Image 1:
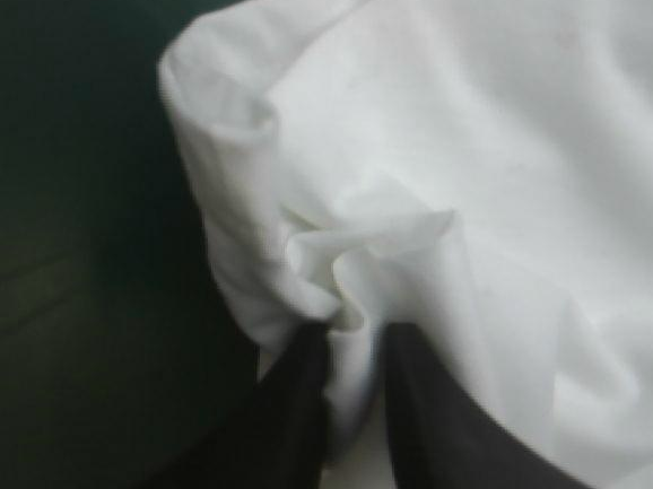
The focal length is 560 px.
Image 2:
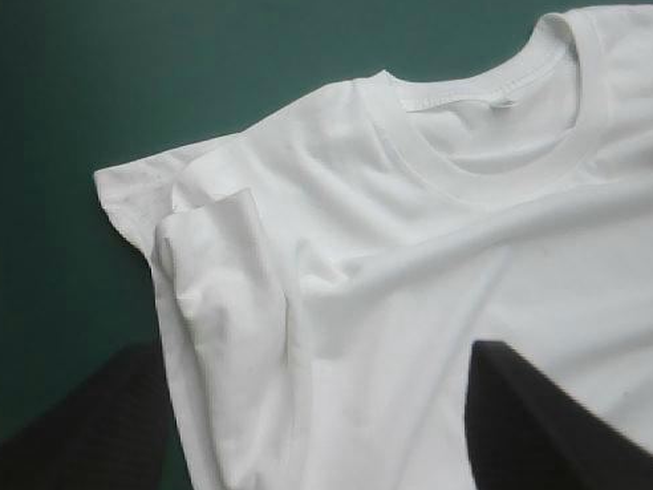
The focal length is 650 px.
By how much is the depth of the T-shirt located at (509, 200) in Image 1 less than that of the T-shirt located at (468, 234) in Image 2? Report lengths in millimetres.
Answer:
271
